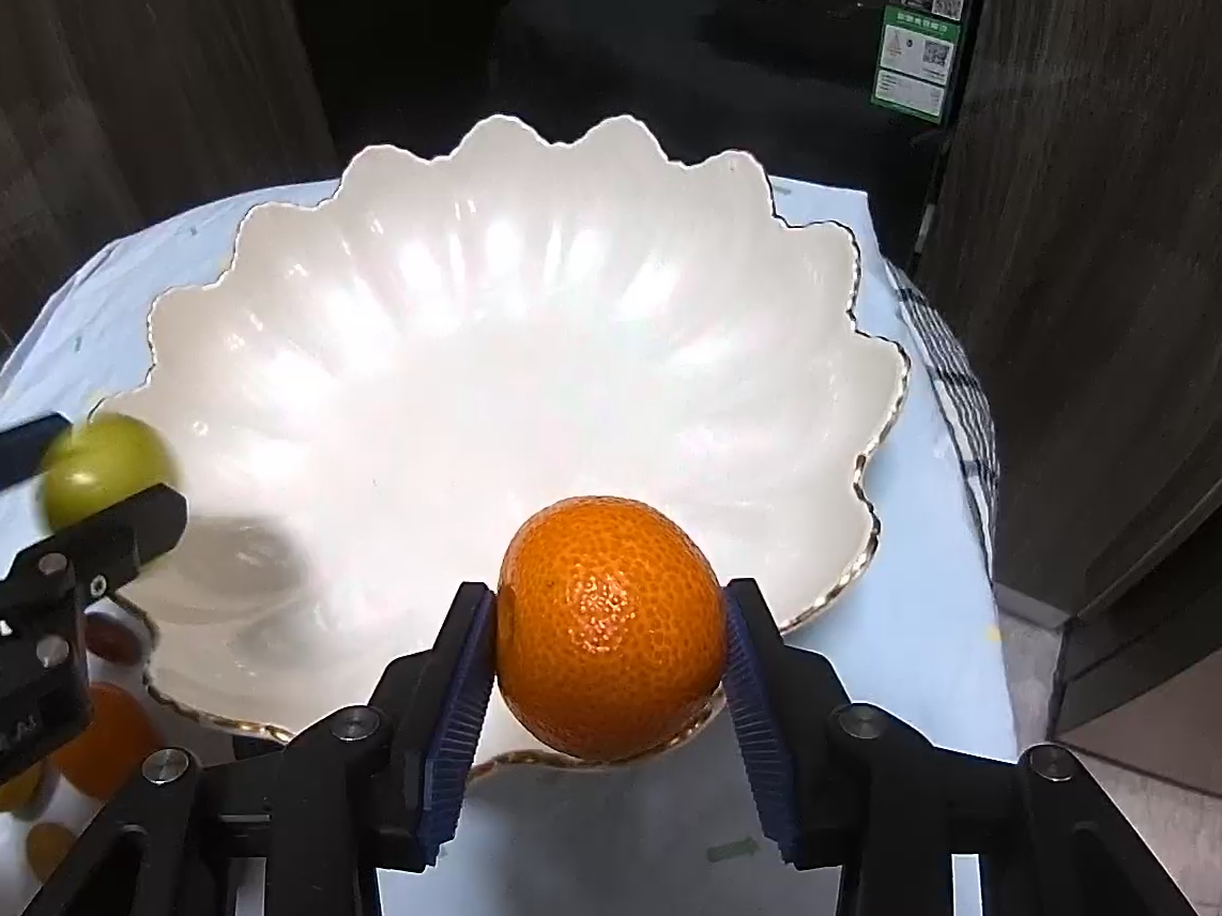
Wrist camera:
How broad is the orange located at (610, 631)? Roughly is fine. The real-world width of the orange located at (610, 631) is close to 0.04 metres.
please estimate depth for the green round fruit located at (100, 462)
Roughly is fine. The green round fruit located at (100, 462) appears at a camera distance of 0.13 metres.
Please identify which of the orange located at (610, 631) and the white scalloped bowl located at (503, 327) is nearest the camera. Checking the orange located at (610, 631) against the white scalloped bowl located at (503, 327), the one with less depth is the orange.
